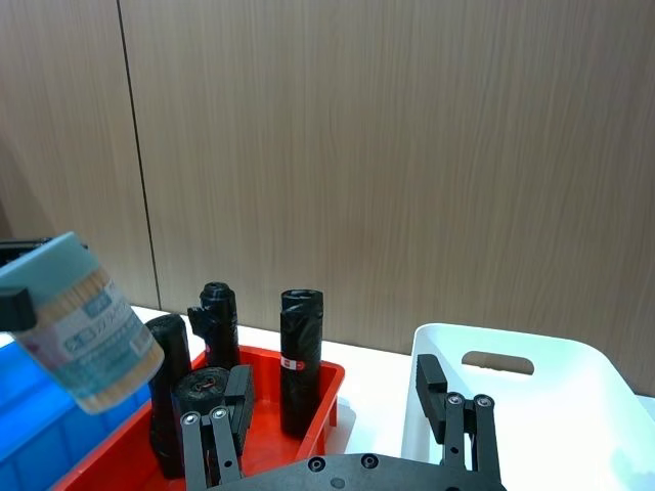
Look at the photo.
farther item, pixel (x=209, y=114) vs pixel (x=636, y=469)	pixel (x=209, y=114)
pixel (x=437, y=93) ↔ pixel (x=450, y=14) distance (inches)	3.4
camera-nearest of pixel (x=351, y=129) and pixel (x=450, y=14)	pixel (x=450, y=14)
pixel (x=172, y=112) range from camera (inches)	24.3
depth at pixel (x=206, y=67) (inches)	22.9
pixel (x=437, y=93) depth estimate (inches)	19.6
